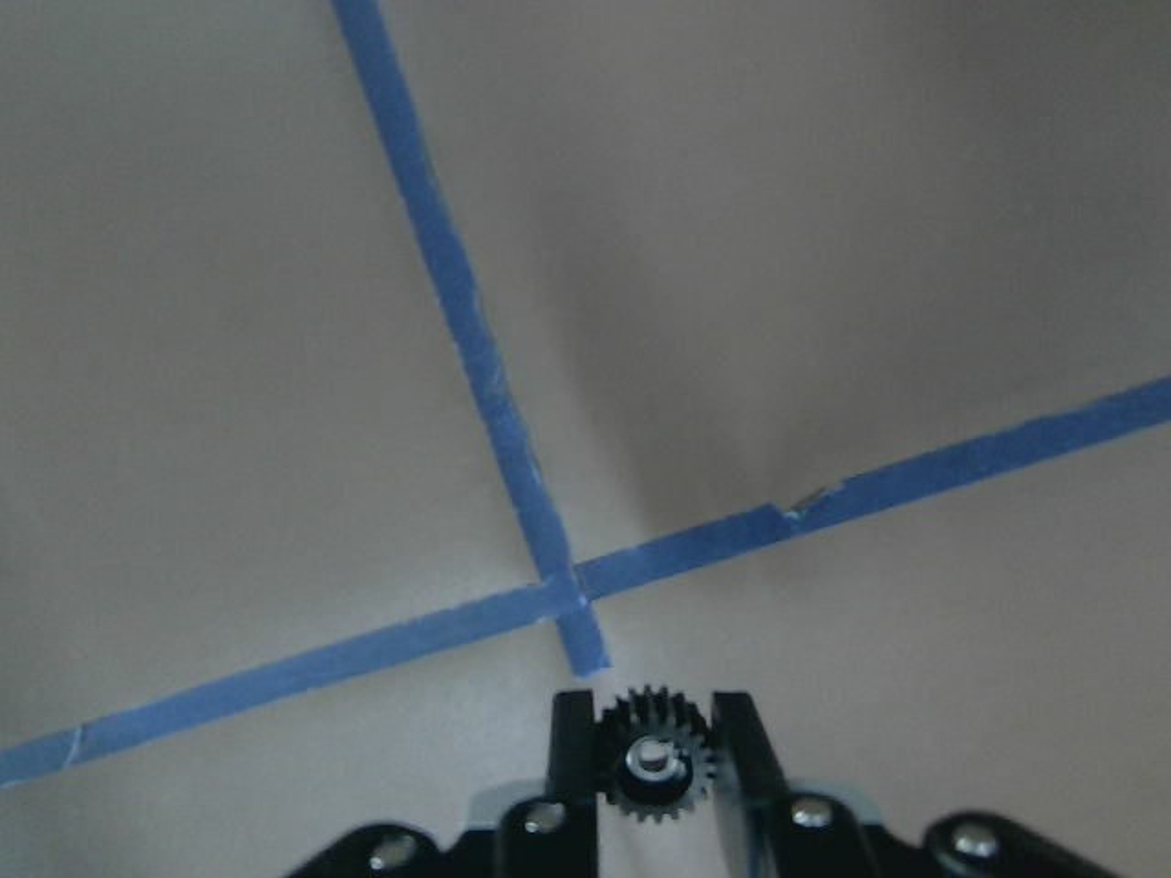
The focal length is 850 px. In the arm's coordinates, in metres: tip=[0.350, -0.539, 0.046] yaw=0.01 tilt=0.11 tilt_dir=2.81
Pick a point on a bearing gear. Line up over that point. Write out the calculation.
Bearing gear: pixel (650, 770)
Spot straight below the gripper: (653, 751)
Gap right in the image ≈ -0.001 m
Gap up in the image ≈ -0.001 m
Image right, in the arm's axes = (cos(yaw), sin(yaw)) = (cos(0.01), sin(0.01)) = (1.000, 0.010)
Image up, in the arm's axes = (-sin(yaw), cos(yaw)) = (-0.010, 1.000)
Move = gap right × image right + gap up × image up = -0.001 × (1.000, 0.010) + (-0.001) × (-0.010, 1.000) = (-0.001, -0.001) m
Goal = tip + move = (0.350, -0.539) + (-0.001, -0.001) = (0.349, -0.540) m
Distance to move = √((-0.001)² + (-0.001)²) = 0.001 m
Lined up already (within 0.02 m)? 0.001 < 0.02, so yes
